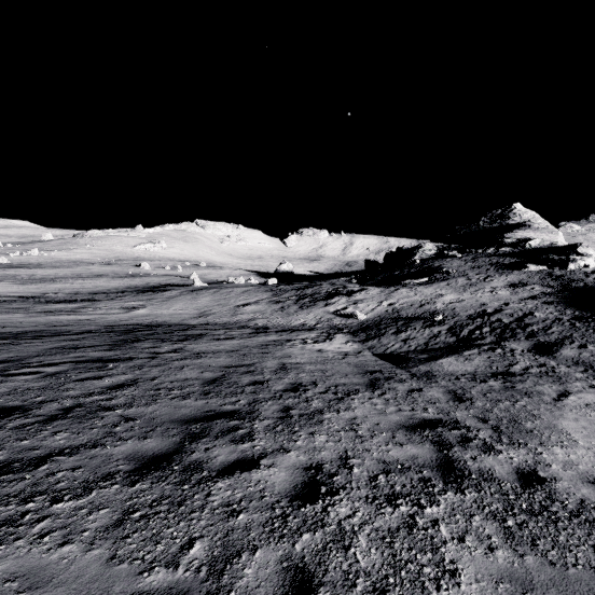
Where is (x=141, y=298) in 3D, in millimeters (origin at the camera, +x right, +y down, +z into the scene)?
(-13893, 49, 30981)

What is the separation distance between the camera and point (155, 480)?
14.3 ft

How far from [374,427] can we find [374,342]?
1115 centimetres

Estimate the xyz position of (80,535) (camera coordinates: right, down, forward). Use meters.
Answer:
(-2.08, 2.28, 3.38)

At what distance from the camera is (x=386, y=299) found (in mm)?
26097

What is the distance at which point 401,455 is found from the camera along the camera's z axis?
536 centimetres

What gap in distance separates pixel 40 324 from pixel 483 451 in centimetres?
2041

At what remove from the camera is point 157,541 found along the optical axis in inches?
131

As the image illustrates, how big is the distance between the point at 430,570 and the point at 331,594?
989 millimetres

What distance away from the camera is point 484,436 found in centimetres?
642

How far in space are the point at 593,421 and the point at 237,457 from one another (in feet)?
25.1

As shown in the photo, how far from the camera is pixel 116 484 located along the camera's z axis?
13.9 feet

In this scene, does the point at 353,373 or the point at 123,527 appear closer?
the point at 123,527

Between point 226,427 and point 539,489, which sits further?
point 226,427

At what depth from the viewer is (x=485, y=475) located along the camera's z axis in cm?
495

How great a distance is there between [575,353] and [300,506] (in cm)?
1428

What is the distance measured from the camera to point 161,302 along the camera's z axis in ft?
94.1

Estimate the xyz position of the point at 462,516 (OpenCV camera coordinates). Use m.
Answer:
(1.90, 2.51, 3.98)

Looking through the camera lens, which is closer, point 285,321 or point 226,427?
point 226,427

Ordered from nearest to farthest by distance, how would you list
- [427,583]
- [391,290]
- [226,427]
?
[427,583]
[226,427]
[391,290]

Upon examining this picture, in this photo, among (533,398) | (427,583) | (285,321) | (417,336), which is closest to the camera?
(427,583)

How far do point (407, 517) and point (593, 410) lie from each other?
7.20 m

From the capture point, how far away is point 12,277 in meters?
42.4
